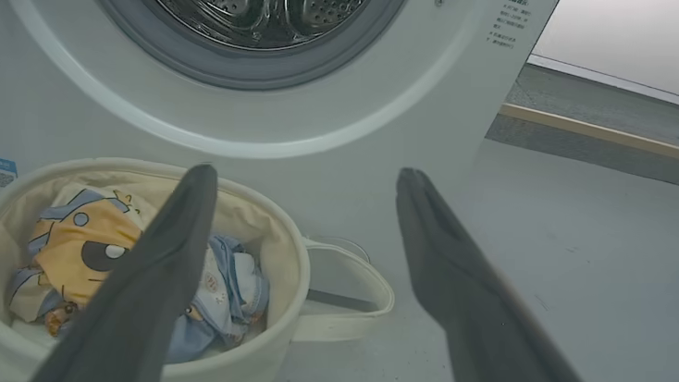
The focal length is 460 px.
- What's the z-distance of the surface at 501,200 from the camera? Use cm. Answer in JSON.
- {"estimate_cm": 107.6}
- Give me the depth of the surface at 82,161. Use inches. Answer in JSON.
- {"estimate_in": 19.2}
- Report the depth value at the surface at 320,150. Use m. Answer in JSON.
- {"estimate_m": 0.516}
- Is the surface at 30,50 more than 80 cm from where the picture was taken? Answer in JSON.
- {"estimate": false}
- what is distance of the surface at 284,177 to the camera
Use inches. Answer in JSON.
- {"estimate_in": 21.2}
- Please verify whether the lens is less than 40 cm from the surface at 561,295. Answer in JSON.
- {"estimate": false}
